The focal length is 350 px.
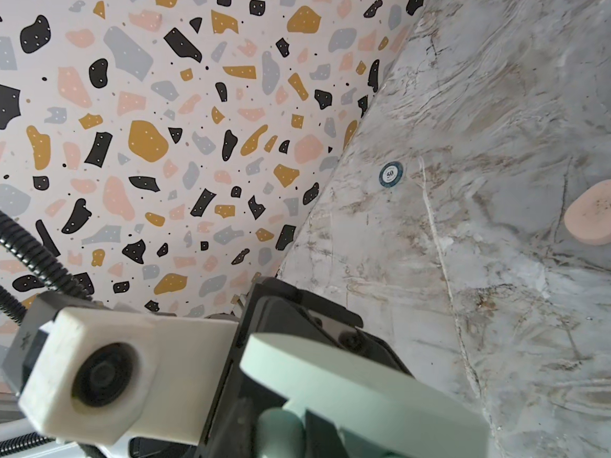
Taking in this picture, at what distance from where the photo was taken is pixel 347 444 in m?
0.088

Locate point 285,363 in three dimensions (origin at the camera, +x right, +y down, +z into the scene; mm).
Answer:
(-5, 29, 83)

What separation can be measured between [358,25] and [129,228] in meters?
0.533

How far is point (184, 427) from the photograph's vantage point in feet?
0.482

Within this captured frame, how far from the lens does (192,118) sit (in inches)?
22.14

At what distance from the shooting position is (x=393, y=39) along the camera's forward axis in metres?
0.689

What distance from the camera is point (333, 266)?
1.916 ft

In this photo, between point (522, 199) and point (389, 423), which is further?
point (522, 199)

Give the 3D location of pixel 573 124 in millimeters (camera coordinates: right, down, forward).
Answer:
(287, -107, 399)

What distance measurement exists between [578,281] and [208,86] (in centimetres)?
53.2

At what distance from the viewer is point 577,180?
380 mm

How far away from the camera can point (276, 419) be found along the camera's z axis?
0.086m

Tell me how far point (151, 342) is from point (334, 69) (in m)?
0.630

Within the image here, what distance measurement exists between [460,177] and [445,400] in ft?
1.422

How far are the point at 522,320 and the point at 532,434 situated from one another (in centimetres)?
9.6

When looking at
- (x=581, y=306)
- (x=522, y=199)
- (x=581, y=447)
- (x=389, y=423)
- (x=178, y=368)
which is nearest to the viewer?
(x=389, y=423)

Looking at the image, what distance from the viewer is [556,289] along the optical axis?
36.3 centimetres

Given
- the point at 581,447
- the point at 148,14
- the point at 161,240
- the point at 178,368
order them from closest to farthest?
the point at 178,368, the point at 581,447, the point at 148,14, the point at 161,240

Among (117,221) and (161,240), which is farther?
(161,240)

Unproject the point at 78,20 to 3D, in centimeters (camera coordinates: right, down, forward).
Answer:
(-30.8, -26.5, 44.3)

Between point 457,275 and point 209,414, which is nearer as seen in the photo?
point 209,414

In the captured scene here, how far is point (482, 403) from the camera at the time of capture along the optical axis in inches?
14.85

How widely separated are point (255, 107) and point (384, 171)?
0.246m
